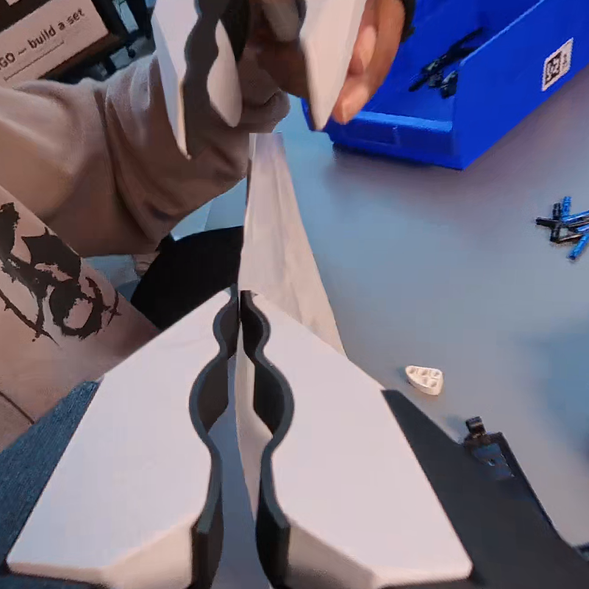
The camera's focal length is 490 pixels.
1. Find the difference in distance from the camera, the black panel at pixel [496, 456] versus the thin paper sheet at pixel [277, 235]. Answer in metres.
About 0.115 m.
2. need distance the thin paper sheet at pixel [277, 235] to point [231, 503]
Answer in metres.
Somewhere around 0.216 m.
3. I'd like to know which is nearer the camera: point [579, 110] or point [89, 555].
Point [89, 555] is closer to the camera.
